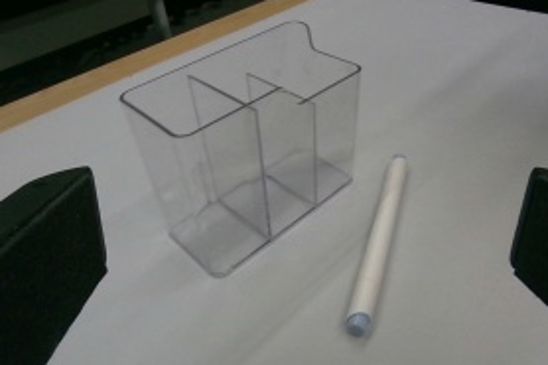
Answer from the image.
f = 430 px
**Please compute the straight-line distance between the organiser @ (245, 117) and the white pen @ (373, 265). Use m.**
0.110 m

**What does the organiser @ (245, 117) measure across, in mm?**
131 mm

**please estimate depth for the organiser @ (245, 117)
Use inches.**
8.1 in

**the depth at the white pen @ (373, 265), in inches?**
9.6 in

